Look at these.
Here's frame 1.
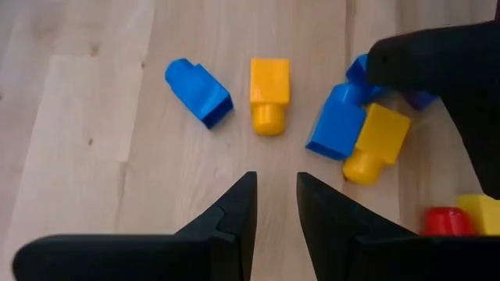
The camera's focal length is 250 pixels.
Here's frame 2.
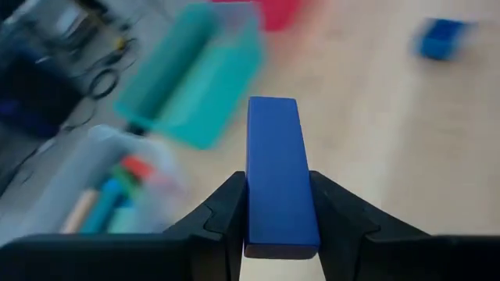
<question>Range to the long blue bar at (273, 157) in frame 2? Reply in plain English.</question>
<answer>Estimated at 4.1 in.</answer>
